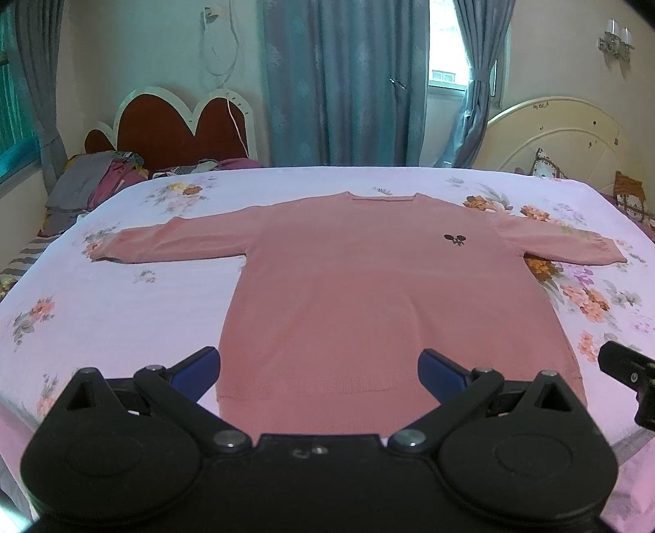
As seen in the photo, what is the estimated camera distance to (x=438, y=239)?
1.800ft

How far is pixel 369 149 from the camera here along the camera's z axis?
157.2 cm

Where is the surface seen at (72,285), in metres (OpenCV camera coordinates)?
(-0.491, 0.014, 0.455)

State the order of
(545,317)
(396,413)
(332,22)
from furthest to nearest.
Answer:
(332,22) > (545,317) > (396,413)

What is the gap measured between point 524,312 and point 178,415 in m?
0.472

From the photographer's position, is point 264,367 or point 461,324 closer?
point 264,367

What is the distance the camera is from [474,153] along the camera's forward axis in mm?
1455

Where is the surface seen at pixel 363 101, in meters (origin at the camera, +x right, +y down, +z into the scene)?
(0.220, -0.926, 1.396)

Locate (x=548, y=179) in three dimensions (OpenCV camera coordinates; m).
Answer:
(0.813, -0.355, 0.828)

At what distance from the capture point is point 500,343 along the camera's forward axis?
1.143ft

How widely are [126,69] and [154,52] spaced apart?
25.0 cm

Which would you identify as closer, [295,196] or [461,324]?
[461,324]

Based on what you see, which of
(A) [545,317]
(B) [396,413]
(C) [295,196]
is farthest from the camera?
(C) [295,196]

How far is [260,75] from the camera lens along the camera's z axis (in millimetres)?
1419

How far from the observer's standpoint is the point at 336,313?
40.6 cm

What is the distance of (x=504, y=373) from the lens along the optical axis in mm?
314

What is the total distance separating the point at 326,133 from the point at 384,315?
1.428 meters

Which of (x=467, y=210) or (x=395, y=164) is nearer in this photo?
(x=467, y=210)

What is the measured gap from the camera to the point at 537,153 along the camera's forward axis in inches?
55.28

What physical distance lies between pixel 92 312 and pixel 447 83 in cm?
184.5

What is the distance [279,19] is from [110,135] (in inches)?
54.42

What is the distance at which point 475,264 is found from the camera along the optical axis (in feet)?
1.592

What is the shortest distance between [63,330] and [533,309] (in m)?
0.760
